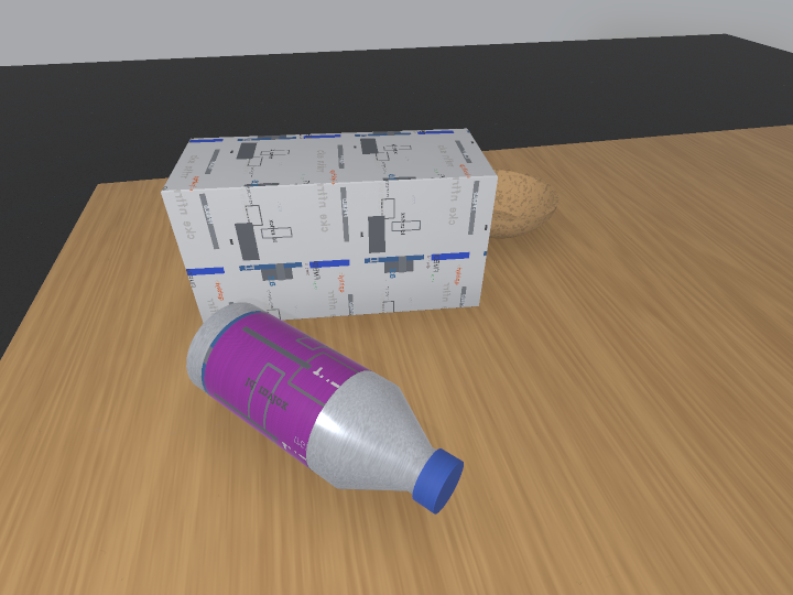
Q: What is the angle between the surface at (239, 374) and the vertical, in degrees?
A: 44
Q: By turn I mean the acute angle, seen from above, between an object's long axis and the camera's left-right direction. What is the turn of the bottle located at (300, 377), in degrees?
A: 36
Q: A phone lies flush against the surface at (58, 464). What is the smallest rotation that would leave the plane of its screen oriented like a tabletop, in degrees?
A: 0
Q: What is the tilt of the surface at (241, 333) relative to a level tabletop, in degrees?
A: 9
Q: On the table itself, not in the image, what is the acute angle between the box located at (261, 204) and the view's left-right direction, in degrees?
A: 7
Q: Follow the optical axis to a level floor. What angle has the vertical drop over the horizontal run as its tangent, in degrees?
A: 39
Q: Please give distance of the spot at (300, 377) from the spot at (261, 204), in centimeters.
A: 13.2
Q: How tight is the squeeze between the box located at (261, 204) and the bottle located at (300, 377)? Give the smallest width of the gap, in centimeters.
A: 3.6
